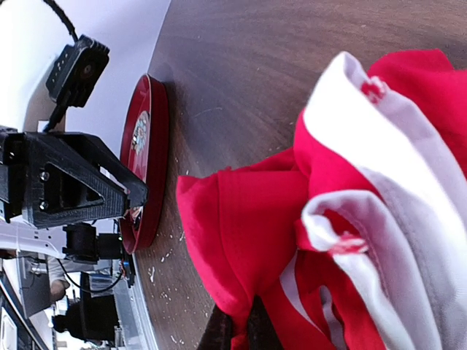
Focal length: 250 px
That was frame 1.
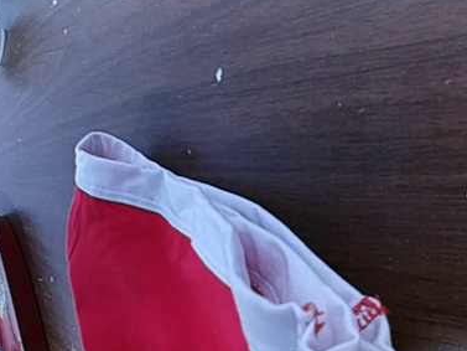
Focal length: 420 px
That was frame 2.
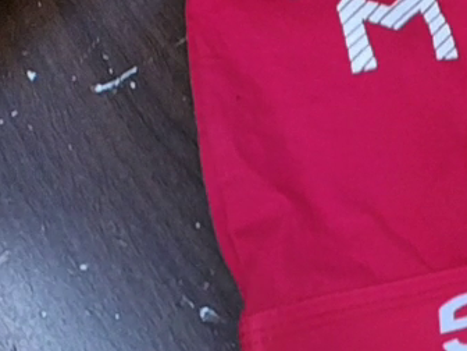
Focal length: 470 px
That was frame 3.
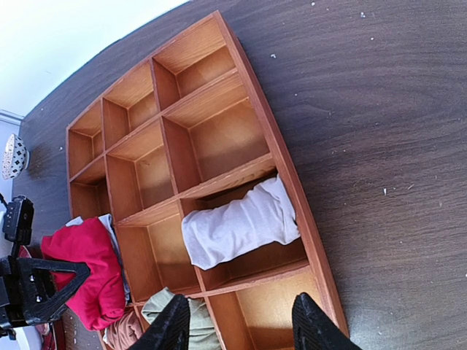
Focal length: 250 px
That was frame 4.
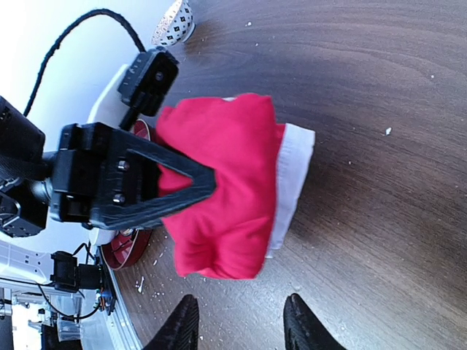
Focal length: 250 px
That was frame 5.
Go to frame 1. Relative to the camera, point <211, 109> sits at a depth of 20.4 centimetres.
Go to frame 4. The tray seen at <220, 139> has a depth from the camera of 24.7 centimetres.
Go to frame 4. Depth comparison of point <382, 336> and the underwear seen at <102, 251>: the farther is the underwear seen at <102, 251>.
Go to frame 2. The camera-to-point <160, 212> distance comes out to 16.7 centimetres.
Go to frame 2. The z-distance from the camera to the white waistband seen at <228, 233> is 11.9 centimetres.
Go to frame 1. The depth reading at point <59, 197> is 14.9 centimetres.
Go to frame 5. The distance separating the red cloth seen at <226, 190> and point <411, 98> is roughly 13.8 centimetres.
